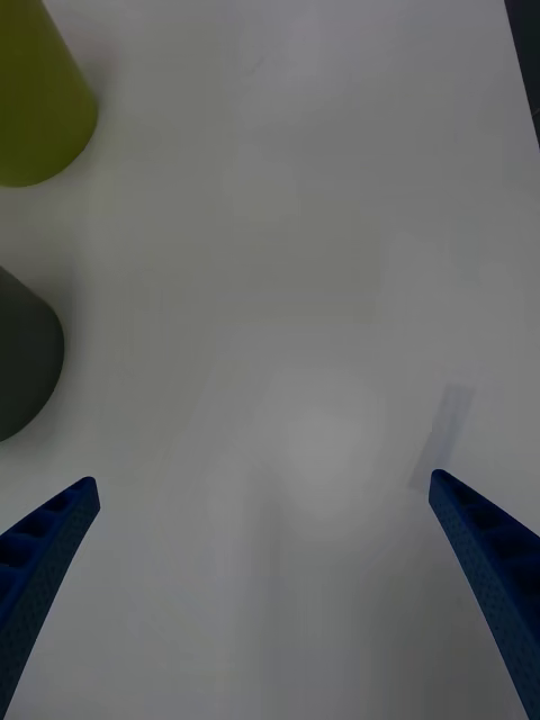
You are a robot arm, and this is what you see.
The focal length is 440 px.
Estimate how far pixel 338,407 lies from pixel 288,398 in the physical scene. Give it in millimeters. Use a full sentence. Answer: The direct distance between pixel 288,398 and pixel 338,407 works out to 39 millimetres.
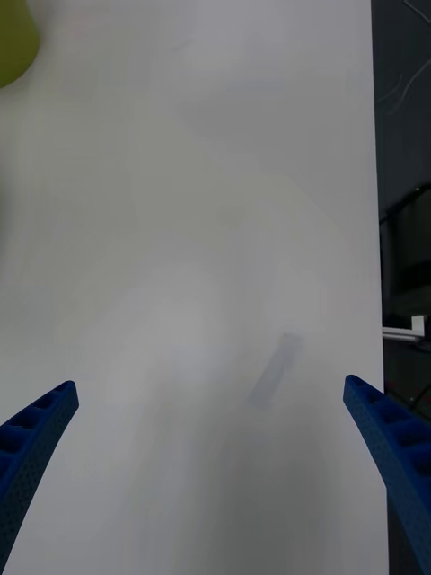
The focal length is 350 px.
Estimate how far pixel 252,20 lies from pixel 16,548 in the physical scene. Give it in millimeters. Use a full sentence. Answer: The direct distance between pixel 16,548 and pixel 252,20 works out to 637 millimetres.
